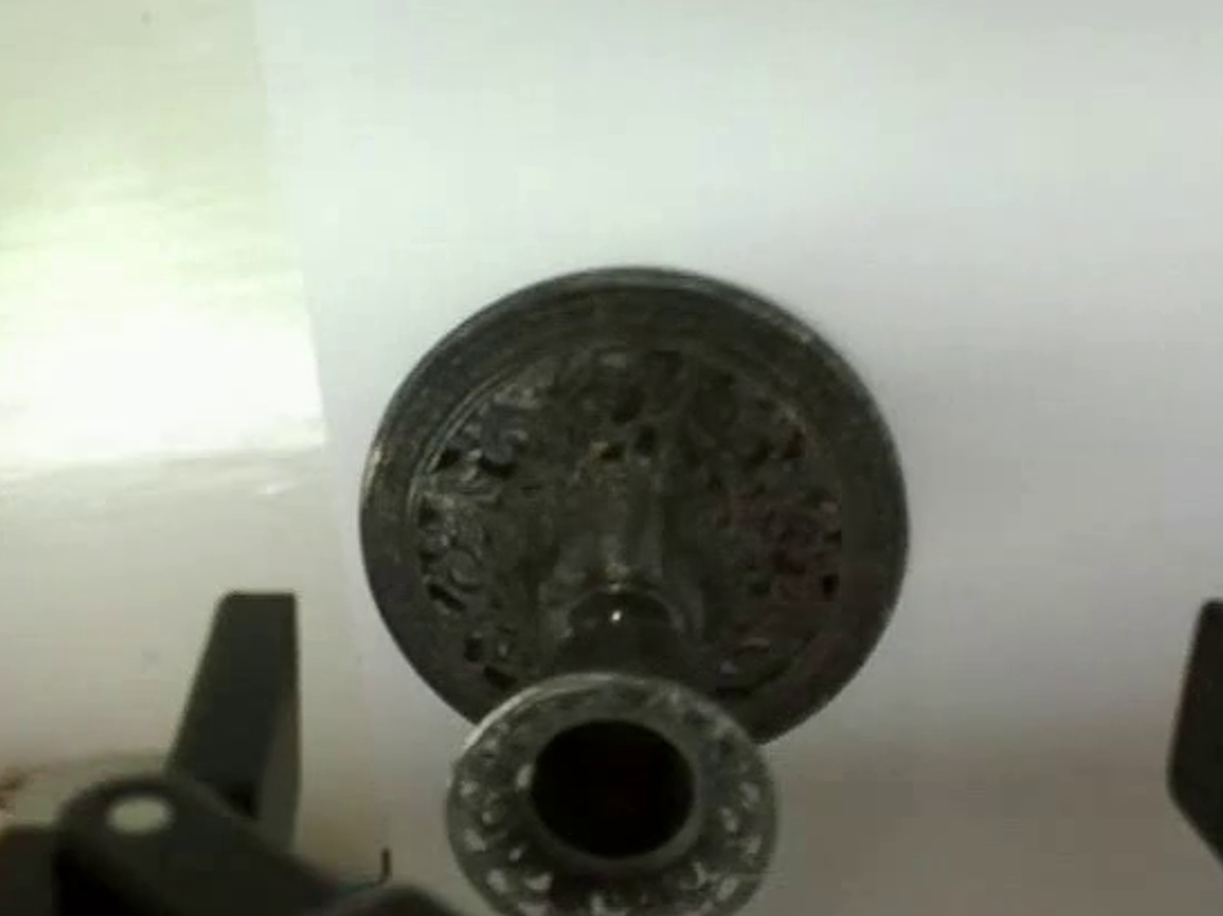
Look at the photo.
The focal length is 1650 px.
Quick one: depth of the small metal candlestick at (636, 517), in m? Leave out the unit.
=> 0.269
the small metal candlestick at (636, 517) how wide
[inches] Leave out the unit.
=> 3.6
